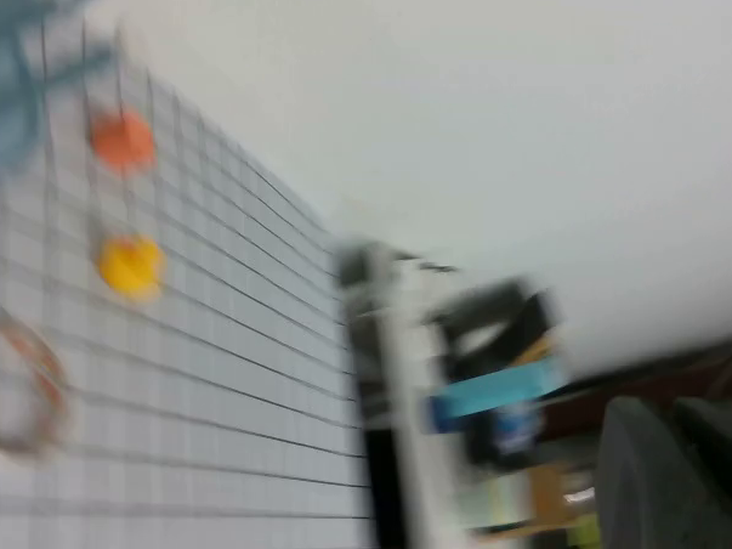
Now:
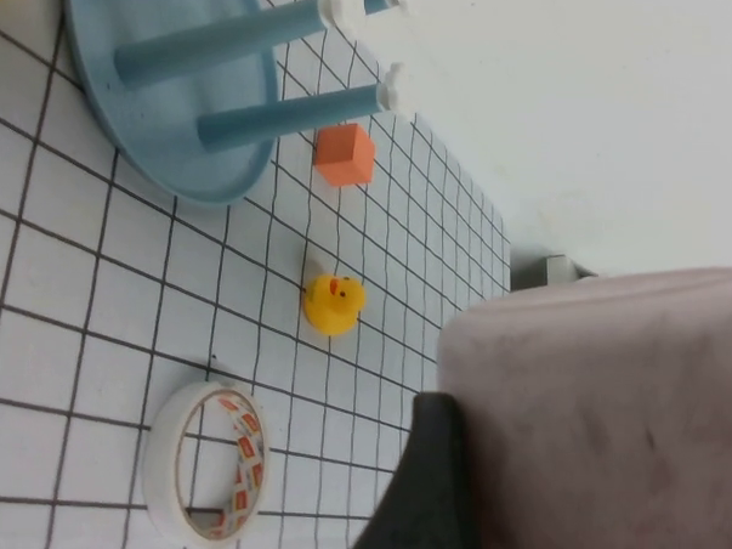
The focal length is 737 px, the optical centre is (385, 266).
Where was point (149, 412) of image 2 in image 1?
out of view
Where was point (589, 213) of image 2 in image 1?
[389, 191]
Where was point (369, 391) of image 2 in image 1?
[186, 352]
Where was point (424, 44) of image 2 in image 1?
[187, 37]
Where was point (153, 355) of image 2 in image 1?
out of view
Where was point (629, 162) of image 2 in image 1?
[406, 133]
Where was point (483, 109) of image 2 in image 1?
[262, 98]
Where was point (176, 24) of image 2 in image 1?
out of view
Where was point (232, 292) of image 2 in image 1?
[12, 248]
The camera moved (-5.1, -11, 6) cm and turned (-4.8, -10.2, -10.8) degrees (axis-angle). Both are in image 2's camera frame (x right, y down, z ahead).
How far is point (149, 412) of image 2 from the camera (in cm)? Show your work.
Match in image 1: out of view, so can't triangulate
Estimated depth ≈ 40.0 cm
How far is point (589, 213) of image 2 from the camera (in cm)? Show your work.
Match in image 1: (389, 191)
Lens distortion: small
With the camera's turn undone = (389, 191) rotated by (4.8, 10.2, 10.8) degrees = (542, 141)
Disparity in y = 141 - 213 = -72 px
Pixels from centre = 141 - 266 = -125 px
Depth = (focal length * move down - pixels from centre * move ahead) / disparity = (737 * (-11) - (-125) * 6) / (-72) = (-8107 - (-750)) / (-72) = -7357 / (-72) = 102.2 cm
